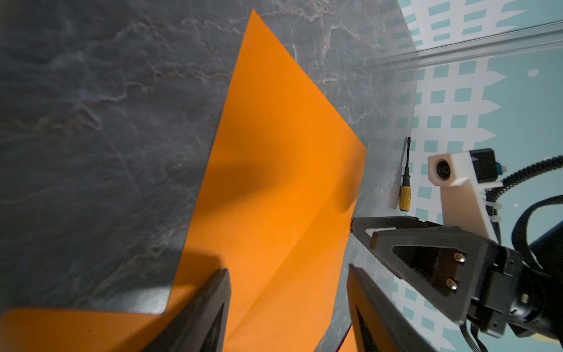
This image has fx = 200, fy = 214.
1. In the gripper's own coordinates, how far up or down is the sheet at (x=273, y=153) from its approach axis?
Up: 4.5 centimetres.
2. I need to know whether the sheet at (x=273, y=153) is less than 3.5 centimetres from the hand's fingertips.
Nope.
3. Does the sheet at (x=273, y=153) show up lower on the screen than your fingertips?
Nope.
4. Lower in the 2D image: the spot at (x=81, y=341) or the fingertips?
The spot at (x=81, y=341).
